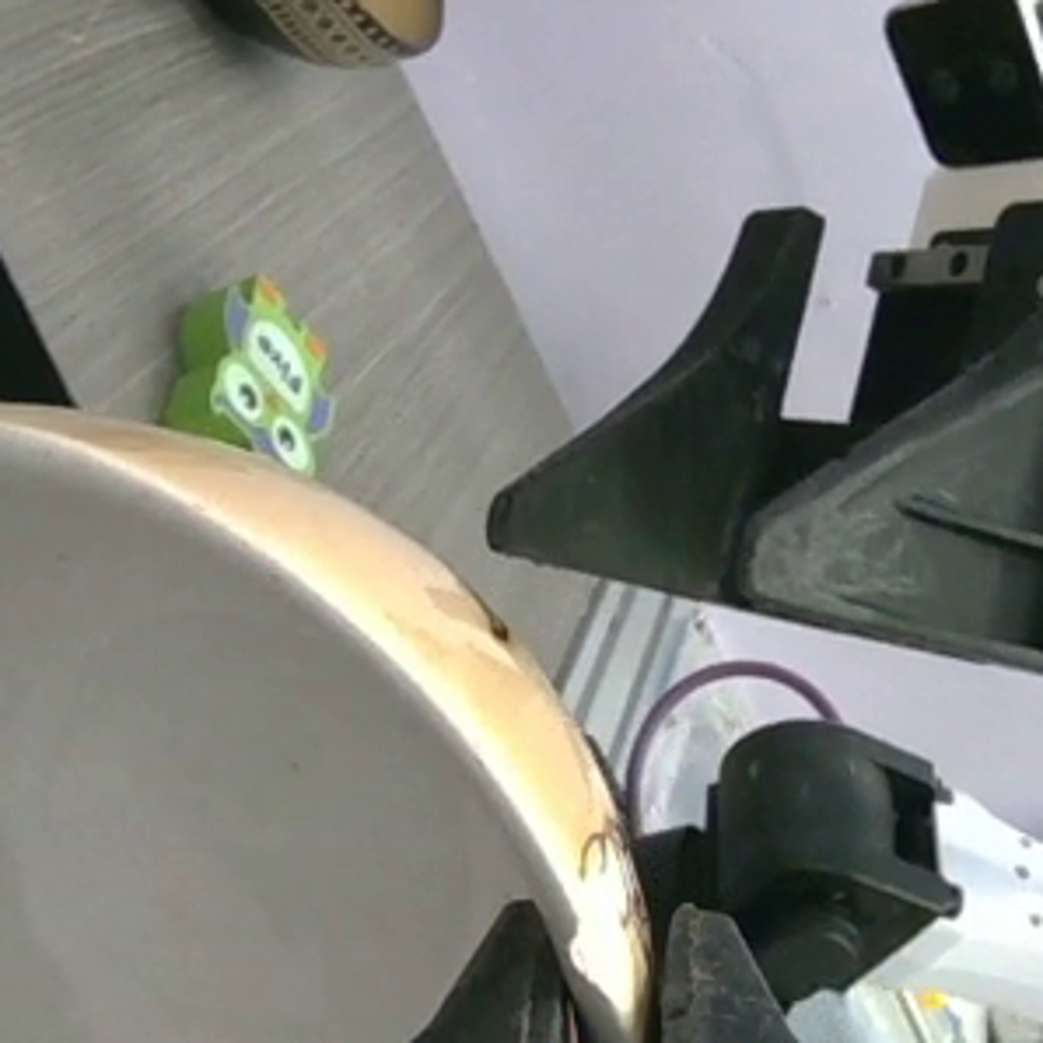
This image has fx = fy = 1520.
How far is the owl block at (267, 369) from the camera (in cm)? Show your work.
True size: about 5.1 cm
Endpoints: (178, 339), (327, 390)
Size in the image = sqrt((327 - 178)^2 + (390 - 339)^2) = 157 px
Depth = focal length * true size / size in the image = 1520 * 5.1 / 157 = 49.4 cm
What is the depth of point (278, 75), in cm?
56.4
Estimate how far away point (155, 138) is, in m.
0.479
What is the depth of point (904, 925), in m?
0.500
